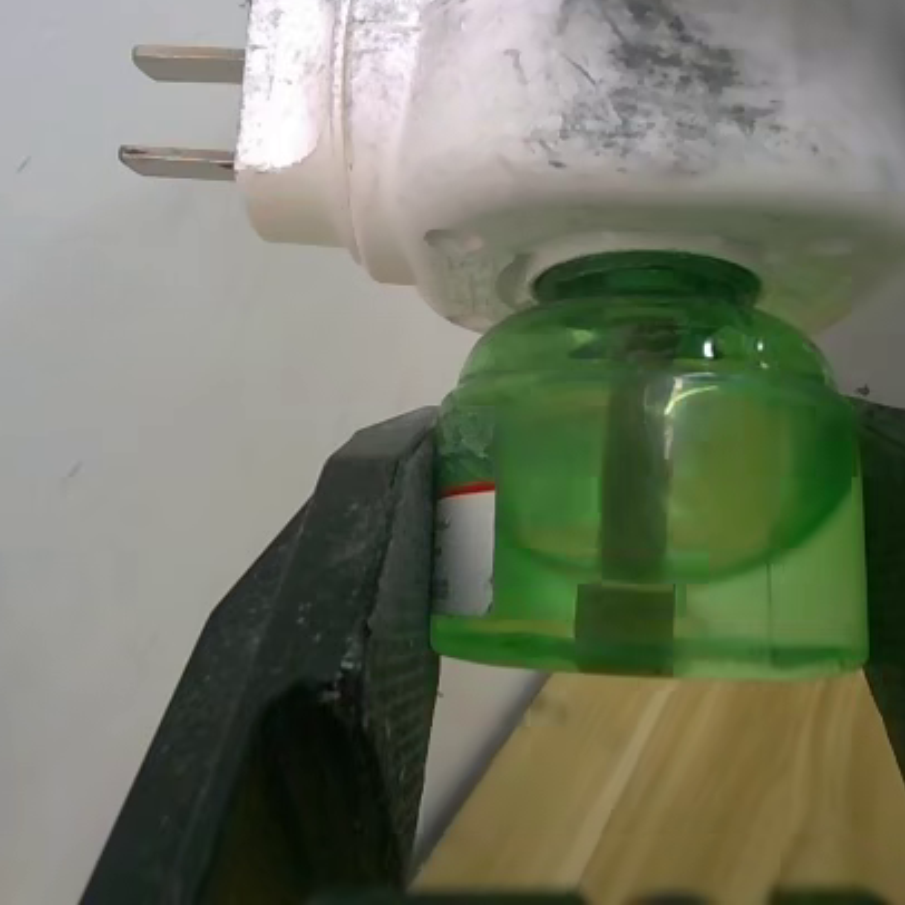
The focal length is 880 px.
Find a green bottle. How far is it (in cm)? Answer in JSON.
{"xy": [652, 509], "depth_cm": 7.2}
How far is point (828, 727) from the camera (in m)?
0.367
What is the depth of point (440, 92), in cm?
7.0
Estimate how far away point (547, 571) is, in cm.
7.4
